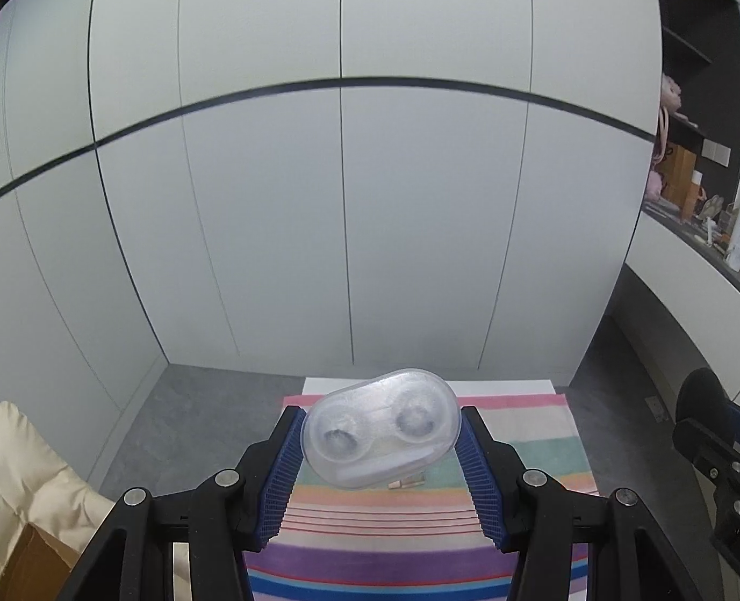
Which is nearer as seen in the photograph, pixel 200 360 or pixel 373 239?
pixel 373 239

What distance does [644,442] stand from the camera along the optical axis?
885 mm

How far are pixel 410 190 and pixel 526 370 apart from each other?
801mm

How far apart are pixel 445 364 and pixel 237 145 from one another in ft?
3.253

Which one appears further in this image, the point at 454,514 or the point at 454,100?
the point at 454,100

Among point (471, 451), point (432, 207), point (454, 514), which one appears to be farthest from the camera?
point (432, 207)

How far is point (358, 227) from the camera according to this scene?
0.904 m

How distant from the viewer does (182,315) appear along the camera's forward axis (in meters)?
1.153

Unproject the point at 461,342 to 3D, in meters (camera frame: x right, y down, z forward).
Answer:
(0.313, 0.143, 1.097)

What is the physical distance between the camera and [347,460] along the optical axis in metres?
0.111

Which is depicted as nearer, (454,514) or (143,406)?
(454,514)

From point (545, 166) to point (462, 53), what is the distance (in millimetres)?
364

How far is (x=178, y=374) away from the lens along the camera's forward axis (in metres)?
1.265

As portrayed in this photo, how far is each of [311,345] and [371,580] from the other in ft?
2.912

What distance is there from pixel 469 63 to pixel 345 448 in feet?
2.783

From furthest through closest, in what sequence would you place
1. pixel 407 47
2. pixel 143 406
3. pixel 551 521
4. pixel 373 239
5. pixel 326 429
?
pixel 143 406, pixel 373 239, pixel 407 47, pixel 326 429, pixel 551 521

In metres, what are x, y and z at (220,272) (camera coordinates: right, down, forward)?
(-0.499, -0.101, 1.027)

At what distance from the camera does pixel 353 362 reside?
47.07 inches

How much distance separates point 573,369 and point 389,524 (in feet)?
3.487

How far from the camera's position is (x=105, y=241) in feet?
2.981

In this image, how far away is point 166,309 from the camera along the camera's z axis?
3.749ft

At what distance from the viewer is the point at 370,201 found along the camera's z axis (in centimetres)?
85.8

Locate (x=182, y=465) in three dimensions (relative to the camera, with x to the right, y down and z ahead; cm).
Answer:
(-65.5, 55.0, 90.1)
